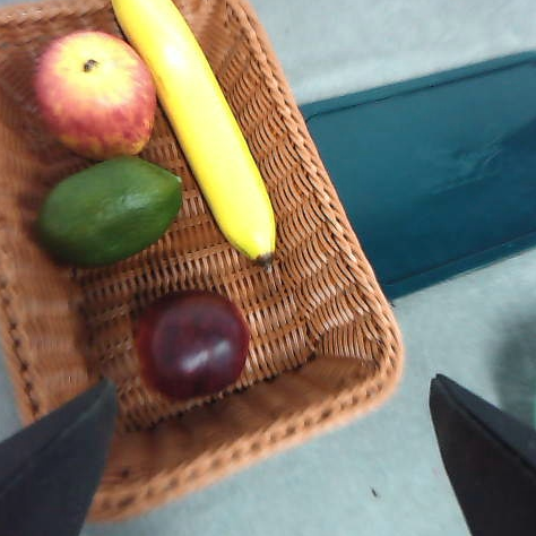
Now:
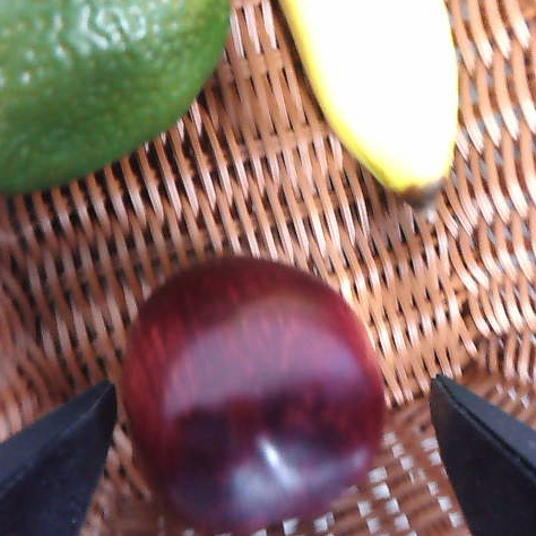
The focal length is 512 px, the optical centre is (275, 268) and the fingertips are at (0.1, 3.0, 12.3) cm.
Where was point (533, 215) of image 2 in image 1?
[318, 271]
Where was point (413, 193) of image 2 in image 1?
[260, 260]
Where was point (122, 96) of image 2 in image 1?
[140, 223]
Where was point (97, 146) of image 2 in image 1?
[128, 244]
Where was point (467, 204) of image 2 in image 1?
[296, 274]
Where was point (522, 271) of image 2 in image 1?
[322, 300]
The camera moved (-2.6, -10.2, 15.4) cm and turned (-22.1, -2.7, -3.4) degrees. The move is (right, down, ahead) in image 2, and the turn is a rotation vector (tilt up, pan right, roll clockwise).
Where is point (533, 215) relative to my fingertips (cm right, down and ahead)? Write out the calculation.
Match in image 1: (318, 271)
Lens distortion: small
Without the rotation = (318, 271) rotated by (22.1, 2.7, 3.4) degrees = (353, 67)
Disparity in x = 353 - 533 = -180 px
Pixels from centre = 353 - 275 = 78 px
Depth = (focal length × move right - pixels from centre × move ahead) / disparity = (512 × (-2.6) - 78 × 15.4) / (-180) = (-1331.2 - 1201.2) / (-180) = -2532.4 / (-180) = 14.1 cm
Right of the camera = (x - centre x) × depth / focal length = (533 - 275) × 14.1 / 512 = 7.1 cm
Down from the camera = (y - centre y) × depth / focal length = (215 - 268) × 14.1 / 512 = -1.5 cm
Offset = (right, down, depth) - fingertips = (7.1, -1.5, 14.1) - (0.1, 3.0, 12.3) = (7.0, -4.5, 1.8) cm
If I closed now, would that point be between the fingertips? no
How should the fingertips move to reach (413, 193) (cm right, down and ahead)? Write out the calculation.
Match in image 1: (260, 260)
Lens distortion: small
Without the rotation = (260, 260) rotated by (22.1, 2.7, 3.4) degrees = (291, 51)
Disparity in y = 51 - 193 = -142 px
Pixels from centre = 51 - 268 = -217 px
Depth = (focal length × move down - pixels from centre × move ahead) / disparity = (512 × (-10.2) - (-217) × 15.4) / (-142) = (-5222.4 - (-3341.8)) / (-142) = -1880.6 / (-142) = 13.2 cm
Right of the camera = (x - centre x) × depth / focal length = (413 - 275) × 13.2 / 512 = 3.6 cm
Down from the camera = (y - centre y) × depth / focal length = (193 - 268) × 13.2 / 512 = -1.9 cm
Offset = (right, down, depth) - fingertips = (3.6, -1.9, 13.2) - (0.1, 3.0, 12.3) = (3.5, -4.9, 0.9) cm
If I closed now, would that point be between the fingertips? no
